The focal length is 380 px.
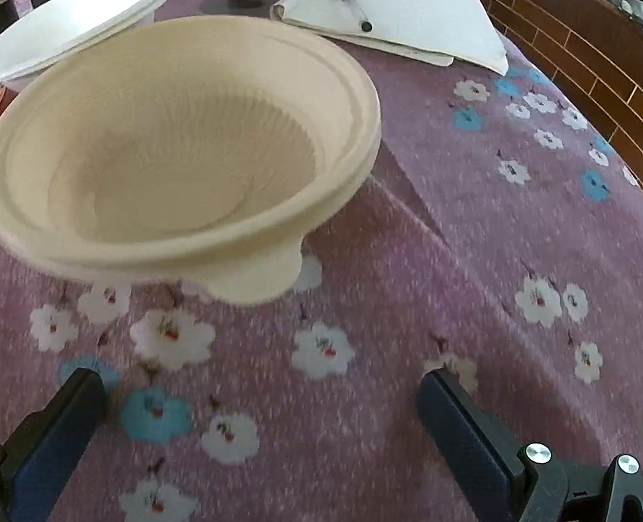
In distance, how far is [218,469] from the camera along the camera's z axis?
9.4cm

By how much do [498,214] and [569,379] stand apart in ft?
0.268

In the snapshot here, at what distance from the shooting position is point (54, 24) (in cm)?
17.2

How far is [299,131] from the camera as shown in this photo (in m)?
0.161

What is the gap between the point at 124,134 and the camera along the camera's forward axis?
0.492 ft

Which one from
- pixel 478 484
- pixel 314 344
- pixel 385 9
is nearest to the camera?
pixel 478 484

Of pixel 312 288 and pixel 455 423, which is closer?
pixel 455 423

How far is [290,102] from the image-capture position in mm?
163

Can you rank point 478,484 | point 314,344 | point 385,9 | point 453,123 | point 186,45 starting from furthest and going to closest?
point 385,9 > point 453,123 > point 186,45 > point 314,344 > point 478,484

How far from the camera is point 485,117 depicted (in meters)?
0.207

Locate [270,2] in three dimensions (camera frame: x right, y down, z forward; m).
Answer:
(-0.036, -0.234, 0.280)

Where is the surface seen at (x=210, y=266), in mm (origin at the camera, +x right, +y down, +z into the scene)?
(-24, 1, 80)

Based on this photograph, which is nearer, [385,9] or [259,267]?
[259,267]

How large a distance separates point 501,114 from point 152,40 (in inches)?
8.15

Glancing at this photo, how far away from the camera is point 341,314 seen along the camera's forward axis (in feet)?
0.414

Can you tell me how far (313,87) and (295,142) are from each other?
0.026 metres

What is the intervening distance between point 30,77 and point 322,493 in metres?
0.211

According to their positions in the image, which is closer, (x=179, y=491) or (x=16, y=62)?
(x=179, y=491)

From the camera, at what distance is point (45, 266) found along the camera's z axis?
0.073 m

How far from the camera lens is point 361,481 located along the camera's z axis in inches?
3.82

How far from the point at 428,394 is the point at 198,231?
0.327 feet

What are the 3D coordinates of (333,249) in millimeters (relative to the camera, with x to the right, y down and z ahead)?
(5, -4, 139)

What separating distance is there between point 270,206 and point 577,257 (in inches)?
5.99
